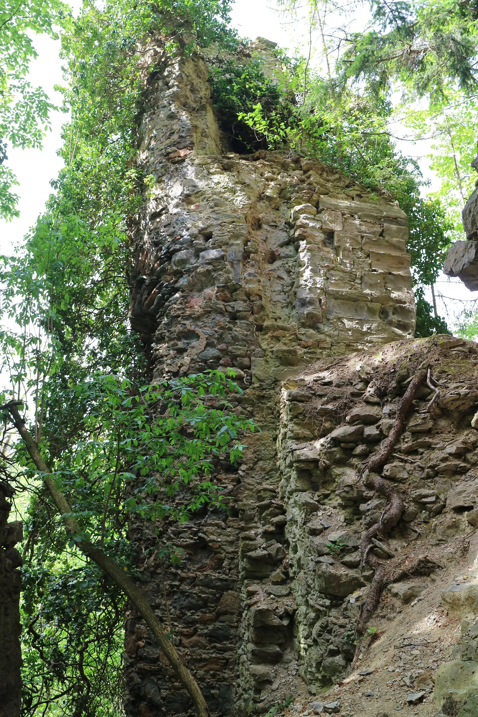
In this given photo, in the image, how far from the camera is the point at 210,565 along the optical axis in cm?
575

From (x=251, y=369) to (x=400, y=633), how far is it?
3.68 metres

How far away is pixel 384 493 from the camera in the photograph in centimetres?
446

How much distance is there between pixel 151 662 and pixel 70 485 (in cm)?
189

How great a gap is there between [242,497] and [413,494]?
84.7 inches

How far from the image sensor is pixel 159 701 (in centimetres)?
542

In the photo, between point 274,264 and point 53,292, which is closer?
point 53,292

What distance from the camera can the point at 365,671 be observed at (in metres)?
3.33

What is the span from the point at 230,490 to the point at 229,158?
15.8 ft

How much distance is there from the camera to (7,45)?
28.0ft

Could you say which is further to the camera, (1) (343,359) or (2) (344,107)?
(2) (344,107)

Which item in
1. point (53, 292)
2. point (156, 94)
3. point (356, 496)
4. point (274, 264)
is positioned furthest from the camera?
point (156, 94)

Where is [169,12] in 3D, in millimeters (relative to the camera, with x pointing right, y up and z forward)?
(-1199, 5975, 9914)

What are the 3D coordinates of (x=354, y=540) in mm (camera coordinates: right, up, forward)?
(893, -1409, 4453)

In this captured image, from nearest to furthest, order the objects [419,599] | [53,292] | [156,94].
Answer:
[419,599] → [53,292] → [156,94]

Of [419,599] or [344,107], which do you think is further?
[344,107]

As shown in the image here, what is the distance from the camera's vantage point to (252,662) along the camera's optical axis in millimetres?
5012

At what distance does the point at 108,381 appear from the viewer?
5070mm

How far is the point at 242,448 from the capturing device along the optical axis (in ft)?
17.6

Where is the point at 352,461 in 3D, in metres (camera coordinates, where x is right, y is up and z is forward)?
(0.99, -0.90, 5.03)

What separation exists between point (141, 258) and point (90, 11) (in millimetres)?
5164

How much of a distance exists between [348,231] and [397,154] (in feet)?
13.8

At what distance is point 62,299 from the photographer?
6508mm
